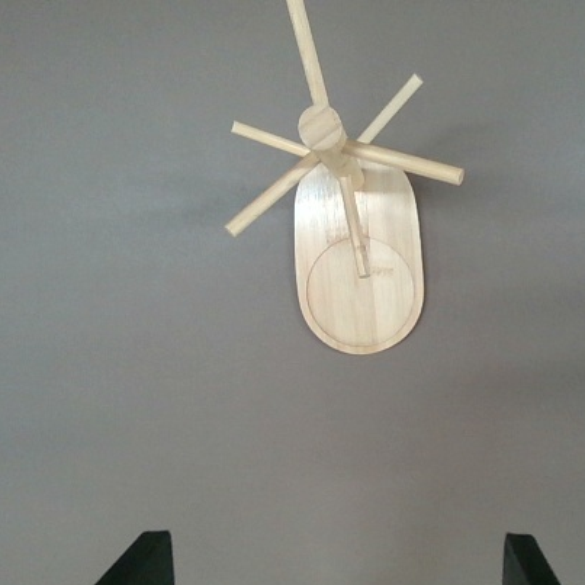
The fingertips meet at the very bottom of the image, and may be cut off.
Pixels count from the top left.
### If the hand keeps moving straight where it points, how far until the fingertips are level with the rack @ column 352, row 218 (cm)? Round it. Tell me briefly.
Roughly 29 centimeters.

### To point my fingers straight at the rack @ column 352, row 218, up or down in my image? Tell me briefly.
Go up.

